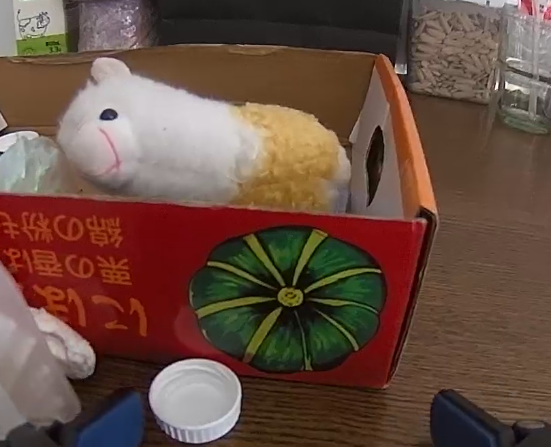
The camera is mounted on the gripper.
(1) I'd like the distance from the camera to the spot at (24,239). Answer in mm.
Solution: 151 millimetres from the camera.
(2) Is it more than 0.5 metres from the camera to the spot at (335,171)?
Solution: Nope
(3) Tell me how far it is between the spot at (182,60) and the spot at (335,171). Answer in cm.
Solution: roughly 19.3 centimetres
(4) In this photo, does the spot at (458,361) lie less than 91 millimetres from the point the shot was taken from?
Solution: Nope
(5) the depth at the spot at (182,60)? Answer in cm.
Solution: It's 34.5 centimetres away.
